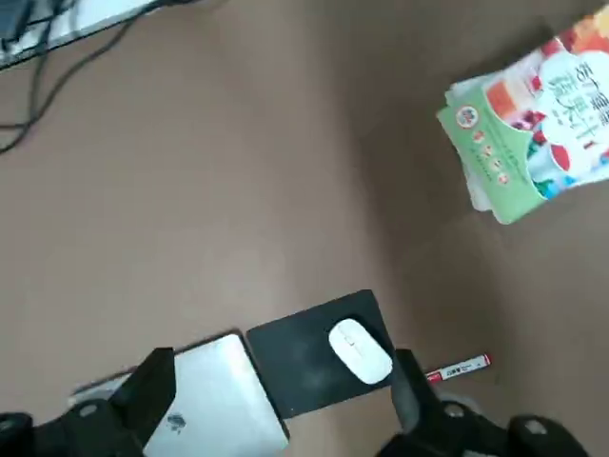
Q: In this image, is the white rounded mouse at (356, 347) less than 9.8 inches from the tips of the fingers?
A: No
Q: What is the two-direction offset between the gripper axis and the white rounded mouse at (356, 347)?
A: Right by 3.0 inches; down by 6.6 inches
